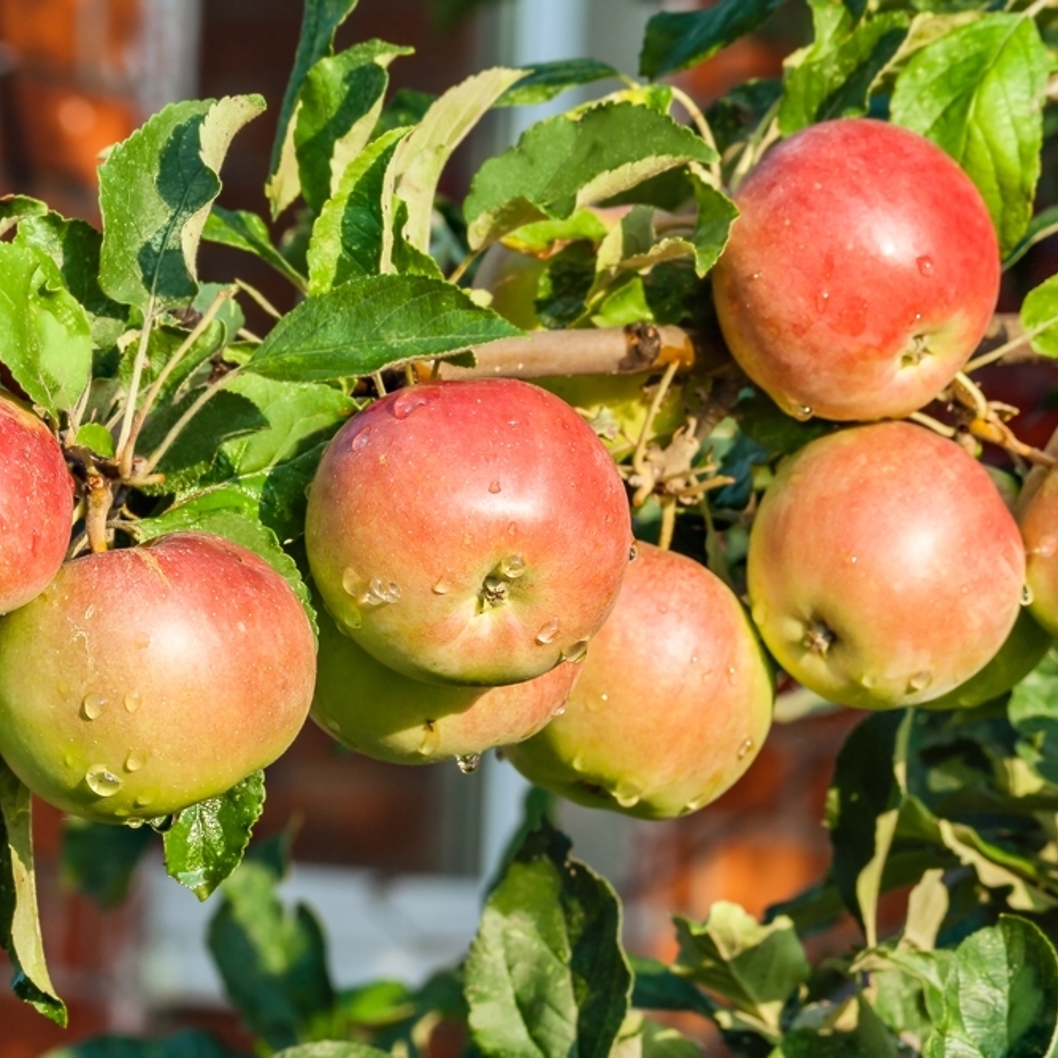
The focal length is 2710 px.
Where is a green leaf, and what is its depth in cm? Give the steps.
Position in the image: (375, 330)
Edges: (251, 359), (495, 314)
Size in pixels = √((495 - 251)² + (359 - 314)²) = 248 px
Real size ≈ 5.5 cm
Depth = focal length · real size / size in pixels = 2710 · 5.5 / 248 = 60.1 cm
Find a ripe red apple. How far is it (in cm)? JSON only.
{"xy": [148, 676], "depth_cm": 57.6}
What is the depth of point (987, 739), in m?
0.848
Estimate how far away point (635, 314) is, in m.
0.685
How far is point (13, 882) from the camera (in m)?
0.626
